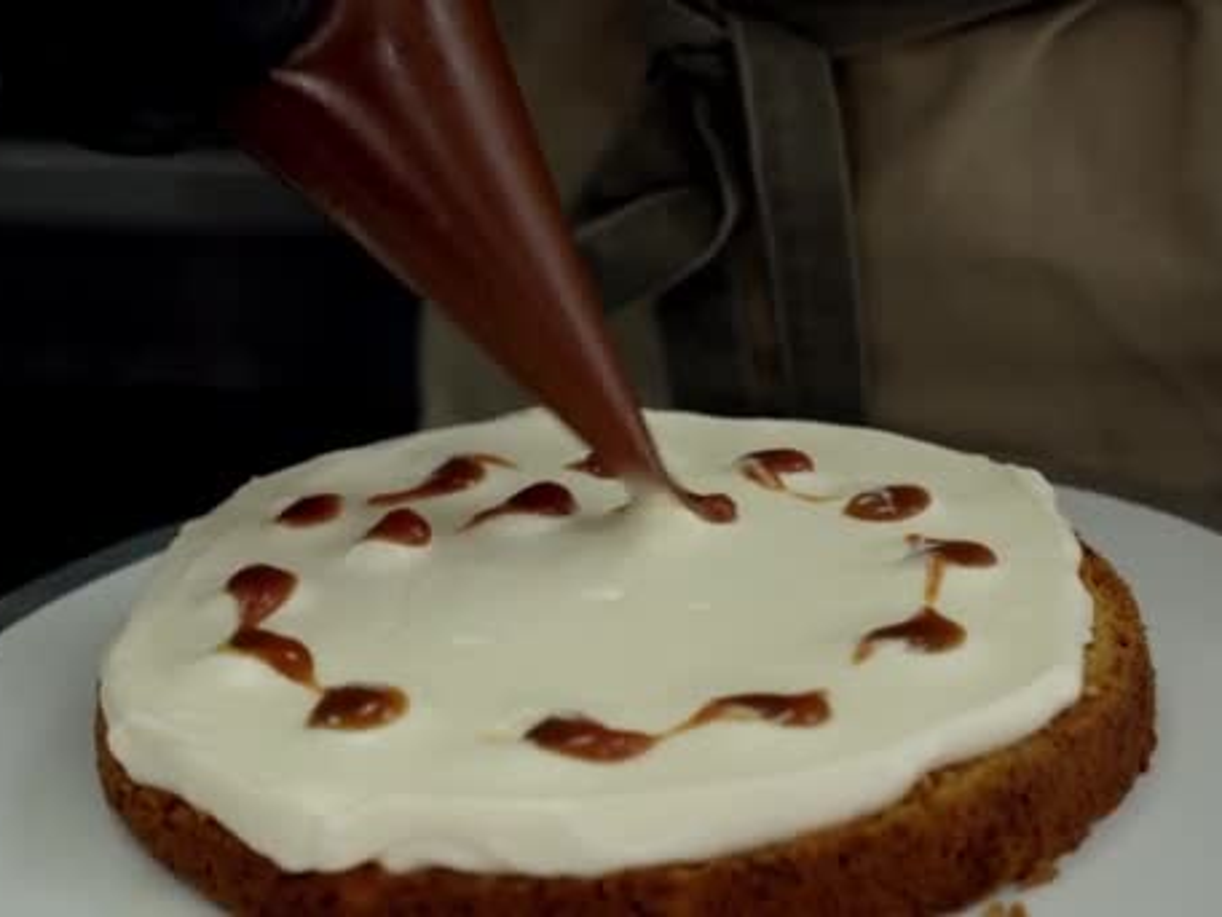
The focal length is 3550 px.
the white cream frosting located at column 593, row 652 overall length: 8 in
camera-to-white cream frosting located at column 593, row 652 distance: 28 in
